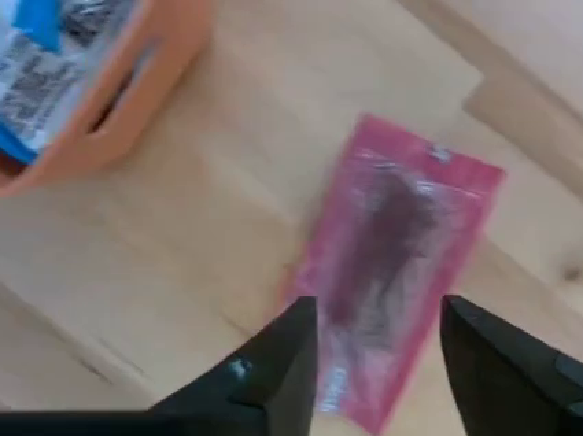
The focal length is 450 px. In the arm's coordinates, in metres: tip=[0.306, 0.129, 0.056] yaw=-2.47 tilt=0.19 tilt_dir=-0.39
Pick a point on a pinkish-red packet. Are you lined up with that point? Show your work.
Pinkish-red packet: at (390, 261)
Going straight down, the gripper lands at: (393, 264)
Gap right in the picture ≈ -0.001 m
Gap up in the picture ≈ 0.001 m
Picture right, in the arm's axes = (cos(yaw), sin(yaw)) = (cos(-2.47), sin(-2.47)) = (-0.783, -0.622)
Picture up, in the arm's axes = (-sin(yaw), cos(yaw)) = (0.622, -0.783)
Move = gap right · picture right + gap up · picture up = -0.001 · (-0.783, -0.622) + 0.001 · (0.622, -0.783) = (0.001, 0.000) m
New position = tip + move = (0.306, 0.129) + (0.001, 0.000) = (0.307, 0.129) m
Length of the move = √(0.001² + 0.000²) = 0.001 m
Lined up (within 0.02 m)? 0.001 < 0.02, so yes
